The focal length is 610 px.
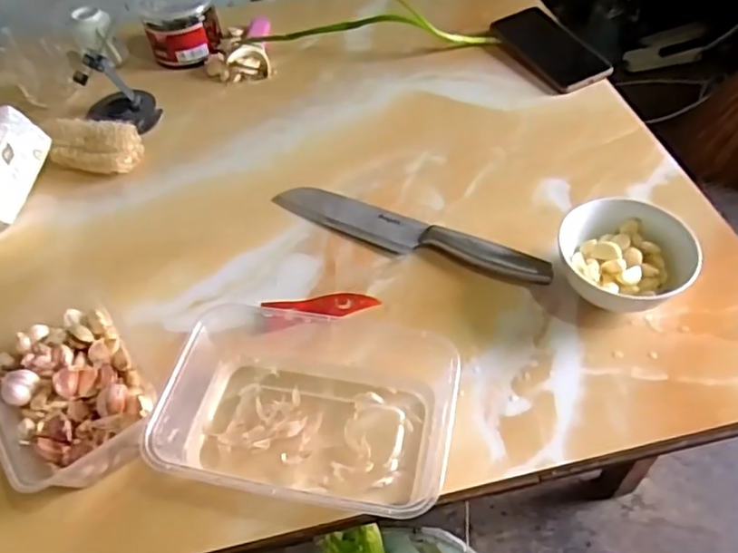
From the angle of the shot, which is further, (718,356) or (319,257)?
(319,257)

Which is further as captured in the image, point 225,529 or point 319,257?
point 319,257

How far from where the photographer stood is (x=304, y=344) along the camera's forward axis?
521 millimetres

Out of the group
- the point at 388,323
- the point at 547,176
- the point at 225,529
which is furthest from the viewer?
the point at 547,176

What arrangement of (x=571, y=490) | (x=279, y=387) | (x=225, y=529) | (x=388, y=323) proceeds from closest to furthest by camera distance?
(x=225, y=529) → (x=279, y=387) → (x=388, y=323) → (x=571, y=490)

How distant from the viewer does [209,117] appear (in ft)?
2.43

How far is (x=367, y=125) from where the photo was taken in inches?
27.82

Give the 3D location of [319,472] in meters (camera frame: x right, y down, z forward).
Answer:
(-0.037, 0.147, 0.456)

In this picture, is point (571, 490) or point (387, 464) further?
point (571, 490)

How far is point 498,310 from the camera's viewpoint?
535 mm

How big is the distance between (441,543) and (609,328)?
0.833 feet

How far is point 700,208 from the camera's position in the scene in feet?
1.91

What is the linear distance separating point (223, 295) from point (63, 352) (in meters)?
0.14

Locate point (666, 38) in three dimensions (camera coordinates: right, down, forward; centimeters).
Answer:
(64.5, -51.5, 132.1)

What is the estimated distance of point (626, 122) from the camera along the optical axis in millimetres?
681

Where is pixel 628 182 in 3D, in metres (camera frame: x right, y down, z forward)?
(0.265, -0.096, 0.621)

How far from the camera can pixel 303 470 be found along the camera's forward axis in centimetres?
45.0

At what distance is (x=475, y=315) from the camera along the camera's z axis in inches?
20.97

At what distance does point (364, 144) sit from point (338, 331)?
0.816 feet

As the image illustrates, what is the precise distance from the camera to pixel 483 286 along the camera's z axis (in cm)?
54.8

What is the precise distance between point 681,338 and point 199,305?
42.1 cm

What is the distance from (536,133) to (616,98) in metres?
0.11

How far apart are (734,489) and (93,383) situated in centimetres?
79.3
